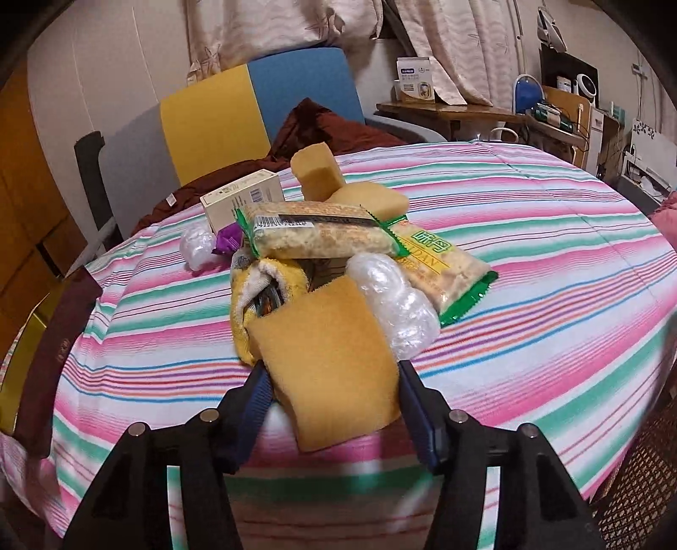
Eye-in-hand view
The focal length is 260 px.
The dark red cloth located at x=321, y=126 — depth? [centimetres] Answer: 63.9 centimetres.
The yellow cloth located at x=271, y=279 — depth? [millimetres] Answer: 138 millimetres.
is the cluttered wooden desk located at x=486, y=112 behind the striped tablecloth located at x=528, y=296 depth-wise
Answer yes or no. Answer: Yes.
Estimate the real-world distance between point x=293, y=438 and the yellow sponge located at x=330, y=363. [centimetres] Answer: 4.8 centimetres.
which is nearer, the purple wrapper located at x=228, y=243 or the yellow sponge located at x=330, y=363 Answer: The yellow sponge.
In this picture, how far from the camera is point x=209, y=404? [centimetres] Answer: 13.7 centimetres.
